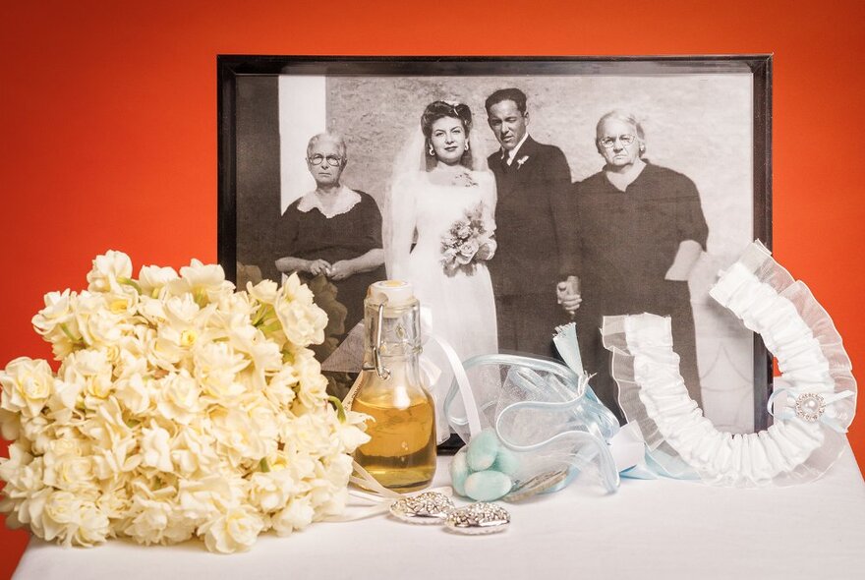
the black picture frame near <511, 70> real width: 12.6 inches
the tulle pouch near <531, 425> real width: 3.9 inches
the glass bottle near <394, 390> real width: 1.6 inches
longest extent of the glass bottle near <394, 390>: 4.5 inches
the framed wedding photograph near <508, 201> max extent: 12.6 inches
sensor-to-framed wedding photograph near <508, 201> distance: 33.0 inches
